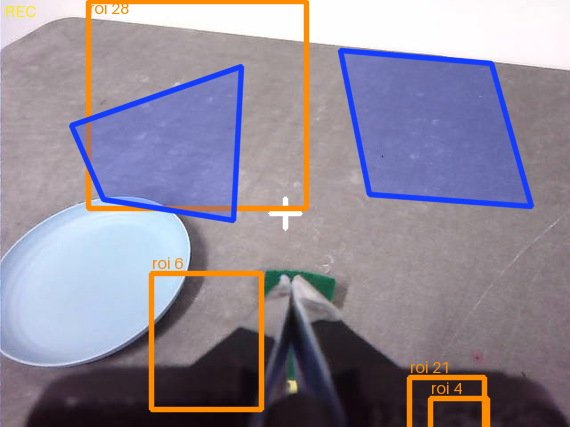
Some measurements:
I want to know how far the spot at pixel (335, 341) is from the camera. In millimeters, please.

90mm

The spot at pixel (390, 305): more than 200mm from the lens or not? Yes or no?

yes

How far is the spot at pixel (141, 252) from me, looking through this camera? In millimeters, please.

436mm

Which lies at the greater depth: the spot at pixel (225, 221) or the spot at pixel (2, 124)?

the spot at pixel (2, 124)

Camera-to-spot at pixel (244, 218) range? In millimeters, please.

472mm

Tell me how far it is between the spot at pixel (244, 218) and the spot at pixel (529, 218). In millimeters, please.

319mm

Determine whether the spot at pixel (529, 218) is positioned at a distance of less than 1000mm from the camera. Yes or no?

yes

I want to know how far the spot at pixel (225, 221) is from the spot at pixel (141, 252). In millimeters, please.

98mm

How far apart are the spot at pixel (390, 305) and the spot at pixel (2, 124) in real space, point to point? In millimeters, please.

641mm

